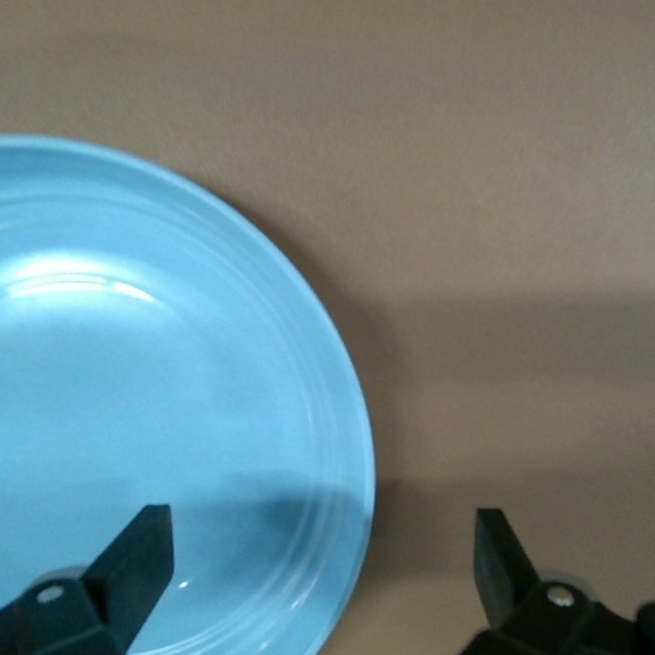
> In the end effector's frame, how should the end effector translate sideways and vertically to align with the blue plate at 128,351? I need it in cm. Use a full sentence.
To line the gripper up with the blue plate at 128,351 in its own frame, it should move 6.5cm left and 5.1cm up.
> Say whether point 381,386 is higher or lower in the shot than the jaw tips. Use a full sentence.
In the shot, point 381,386 appears higher than the jaw tips.
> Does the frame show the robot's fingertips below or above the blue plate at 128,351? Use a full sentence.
In the frame, the robot's fingertips are below the blue plate at 128,351.
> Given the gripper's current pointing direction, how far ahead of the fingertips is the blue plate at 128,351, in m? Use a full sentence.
The blue plate at 128,351 lies ahead of the gripper tips, along the gripper axis, by 0.014m.
